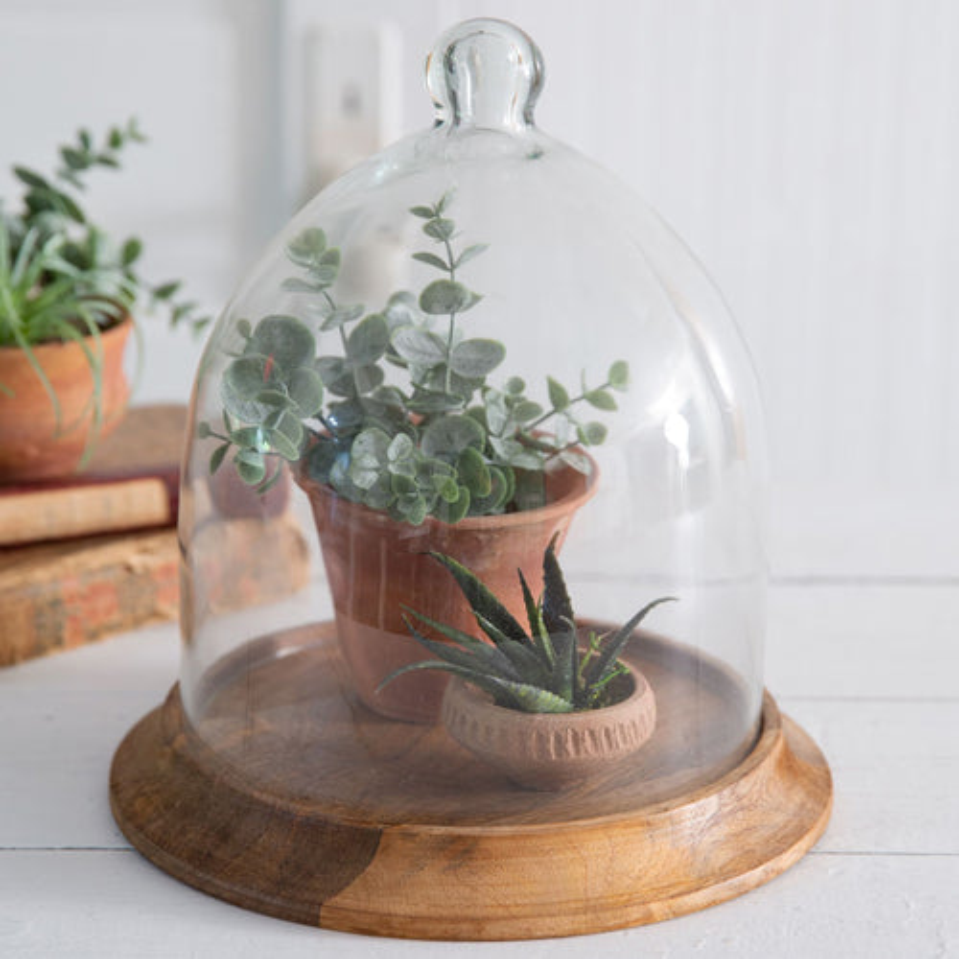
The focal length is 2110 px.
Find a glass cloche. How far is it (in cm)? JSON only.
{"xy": [467, 549], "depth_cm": 81.1}
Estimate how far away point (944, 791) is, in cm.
87.7
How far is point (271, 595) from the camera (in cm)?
88.9
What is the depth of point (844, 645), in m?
1.058
